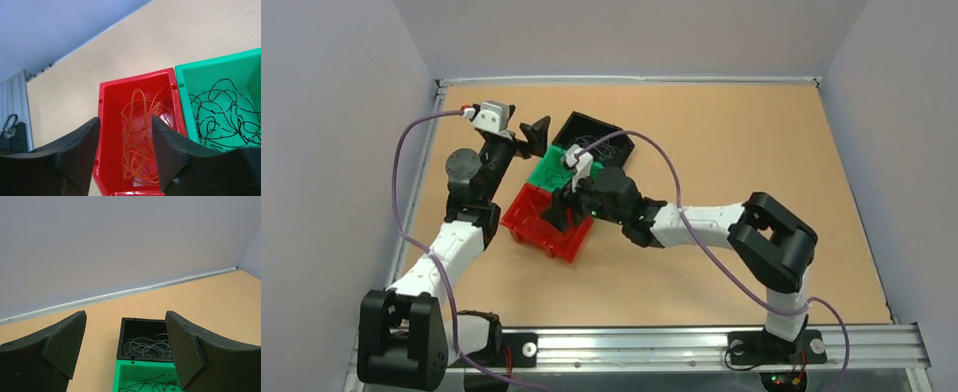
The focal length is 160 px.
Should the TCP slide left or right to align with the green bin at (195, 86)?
right
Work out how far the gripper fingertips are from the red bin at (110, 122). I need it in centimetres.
10.4
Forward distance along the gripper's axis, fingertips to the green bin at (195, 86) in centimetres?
9.9
